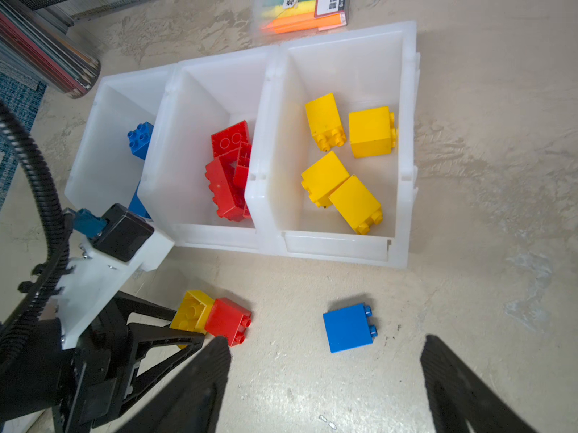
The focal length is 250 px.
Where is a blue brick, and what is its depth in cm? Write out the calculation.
Location: (350, 331)
Opposite edges: (326, 333), (368, 323)
Apparent size = √((368 - 326)² + (333 - 323)²) = 43 px
Actual size ≈ 3.9 cm
Depth = focal length × actual size / apparent size = 250 × 3.9 / 43 = 22.7 cm
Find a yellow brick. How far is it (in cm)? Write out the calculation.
Location: (357, 205)
Opposite edges: (344, 218), (372, 194)
Apparent size = √((372 - 344)² + (218 - 194)²) = 37 px
Actual size ≈ 3.2 cm
Depth = focal length × actual size / apparent size = 250 × 3.2 / 37 = 21.6 cm
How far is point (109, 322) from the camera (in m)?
0.190
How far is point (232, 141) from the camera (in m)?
0.288
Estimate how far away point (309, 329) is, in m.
0.241
